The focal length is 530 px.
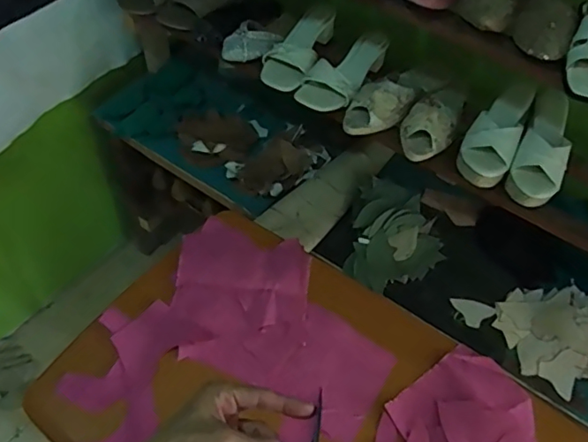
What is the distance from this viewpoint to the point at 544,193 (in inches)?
32.82

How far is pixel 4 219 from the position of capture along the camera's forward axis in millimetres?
1283

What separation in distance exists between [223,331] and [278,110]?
0.645m

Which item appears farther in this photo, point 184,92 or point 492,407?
point 184,92

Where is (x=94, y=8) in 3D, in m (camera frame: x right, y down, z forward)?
(-0.432, -0.459, 1.149)

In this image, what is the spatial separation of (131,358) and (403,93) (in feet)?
2.016

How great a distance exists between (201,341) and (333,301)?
224mm

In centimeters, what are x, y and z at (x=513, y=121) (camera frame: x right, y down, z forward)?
(36.6, -16.6, 88.7)

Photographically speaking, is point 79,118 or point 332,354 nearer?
point 332,354

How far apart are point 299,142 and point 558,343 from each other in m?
0.657

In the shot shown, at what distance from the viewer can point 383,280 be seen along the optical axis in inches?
40.08

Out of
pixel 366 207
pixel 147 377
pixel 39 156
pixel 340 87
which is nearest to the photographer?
pixel 147 377

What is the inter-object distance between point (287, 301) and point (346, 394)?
17.1cm

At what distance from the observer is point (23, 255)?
1.393 metres

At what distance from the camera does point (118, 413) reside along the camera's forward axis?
744 mm

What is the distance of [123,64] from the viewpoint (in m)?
1.314

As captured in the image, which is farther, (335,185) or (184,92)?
(184,92)

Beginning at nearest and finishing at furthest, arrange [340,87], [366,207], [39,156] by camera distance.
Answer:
[340,87]
[366,207]
[39,156]

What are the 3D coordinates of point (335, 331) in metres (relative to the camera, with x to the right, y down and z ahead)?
(0.067, 0.177, 0.851)

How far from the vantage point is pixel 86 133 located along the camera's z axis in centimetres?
129.5

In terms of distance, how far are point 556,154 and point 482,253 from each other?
31.7 centimetres

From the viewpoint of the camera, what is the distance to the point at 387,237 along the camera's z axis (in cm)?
103.6

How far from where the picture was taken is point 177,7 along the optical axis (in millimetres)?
1099
